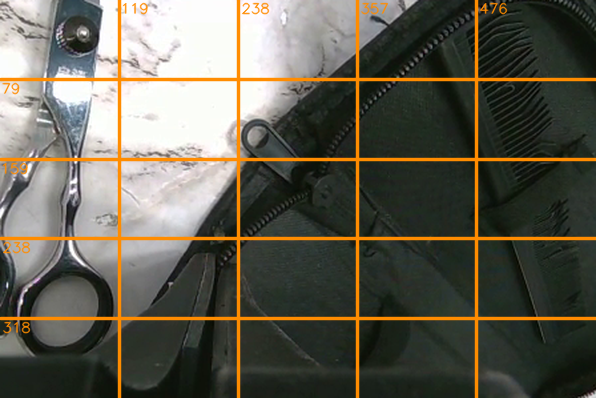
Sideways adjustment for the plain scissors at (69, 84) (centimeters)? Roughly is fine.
Left by 3 cm
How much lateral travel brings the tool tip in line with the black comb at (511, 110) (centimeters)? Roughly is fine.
Right by 10 cm
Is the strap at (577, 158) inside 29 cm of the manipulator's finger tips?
Yes
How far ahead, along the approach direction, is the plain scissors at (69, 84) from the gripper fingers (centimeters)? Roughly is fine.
2 cm
